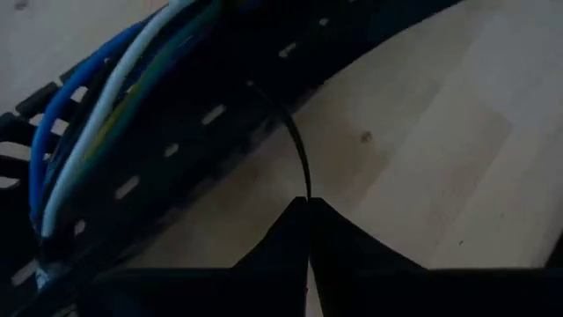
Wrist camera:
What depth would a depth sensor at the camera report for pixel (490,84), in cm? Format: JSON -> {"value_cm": 15.6}
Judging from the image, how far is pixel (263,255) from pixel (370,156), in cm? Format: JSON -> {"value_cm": 9.5}
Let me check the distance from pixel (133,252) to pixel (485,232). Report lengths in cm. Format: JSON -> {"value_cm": 16.5}
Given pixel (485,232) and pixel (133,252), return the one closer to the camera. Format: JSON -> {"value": "pixel (133,252)"}
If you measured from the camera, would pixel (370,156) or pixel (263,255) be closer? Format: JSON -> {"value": "pixel (263,255)"}
